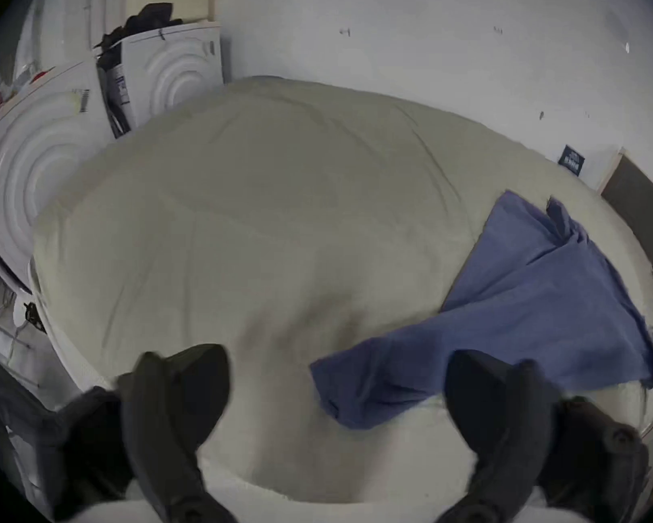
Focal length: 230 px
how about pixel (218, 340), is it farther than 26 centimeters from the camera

No

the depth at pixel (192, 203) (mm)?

About 268 millimeters.

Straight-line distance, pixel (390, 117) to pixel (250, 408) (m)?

I get 0.665 meters.

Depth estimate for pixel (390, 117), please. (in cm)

That's 52.0 centimeters.

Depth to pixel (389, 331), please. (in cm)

Maybe 18.3 centimeters.

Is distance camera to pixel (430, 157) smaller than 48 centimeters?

Yes

